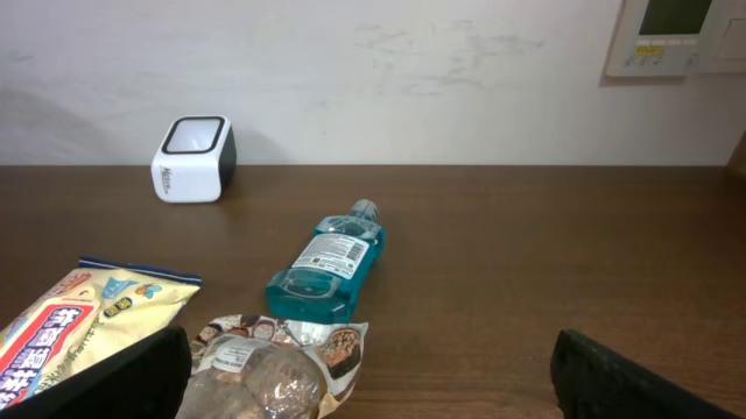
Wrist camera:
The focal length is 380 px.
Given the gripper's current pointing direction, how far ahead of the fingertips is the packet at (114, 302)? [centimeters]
I'd say 16.7 centimeters.
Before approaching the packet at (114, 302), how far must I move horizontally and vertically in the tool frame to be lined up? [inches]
Go 8.0 inches left and 4.8 inches down.
